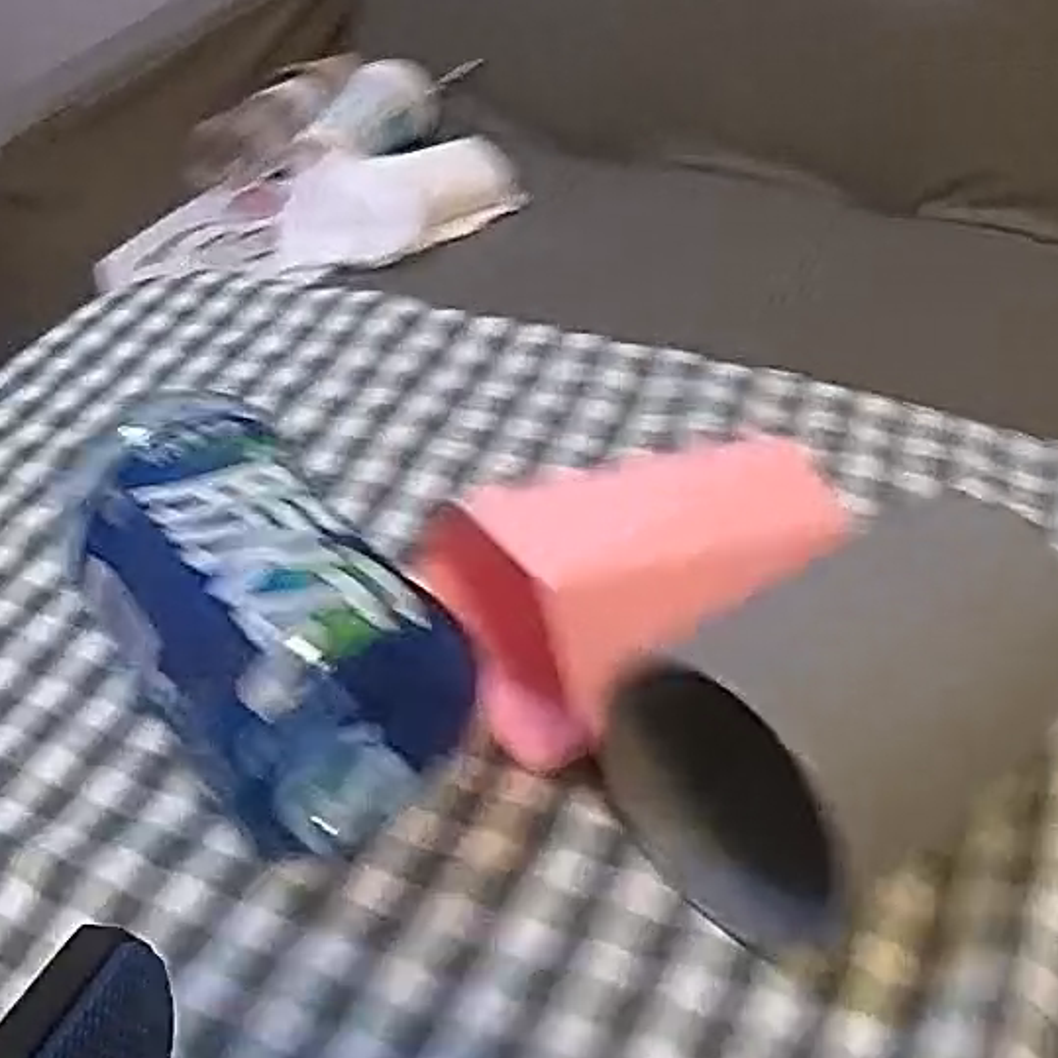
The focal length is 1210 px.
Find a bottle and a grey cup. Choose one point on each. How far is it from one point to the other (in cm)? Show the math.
Bottle: at (307, 678), depth ≈ 22.6 cm
Grey cup: at (831, 731), depth ≈ 22.3 cm
Difference across the image ≈ 10.1 cm
Depth difference = 22.6 - 22.3 = 0.3 cm
Distance = sqrt(difference across the image^2 + depth difference^2) = sqrt(10.1^2 + 0.3^2) = 10.1 cm
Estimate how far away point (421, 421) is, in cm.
40.2
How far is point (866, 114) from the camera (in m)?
1.043
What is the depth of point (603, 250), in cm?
95.3
